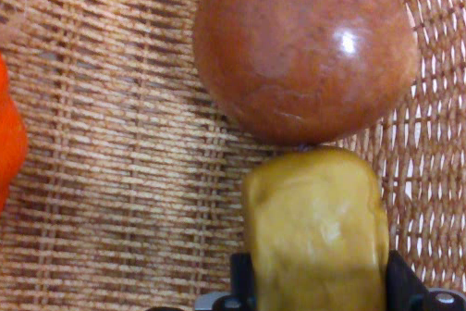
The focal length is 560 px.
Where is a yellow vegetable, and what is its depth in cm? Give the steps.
Location: (318, 233)
Endpoints: (253, 264), (388, 254)
Size in pixels = √((388 − 253)² + (264 − 254)²) = 135 px
Actual size ≈ 4.4 cm
Depth = focal length × actual size / size in pixels = 560 × 4.4 / 135 = 18.3 cm
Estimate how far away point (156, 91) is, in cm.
22.9
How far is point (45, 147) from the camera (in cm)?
21.9
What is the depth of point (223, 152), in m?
0.234
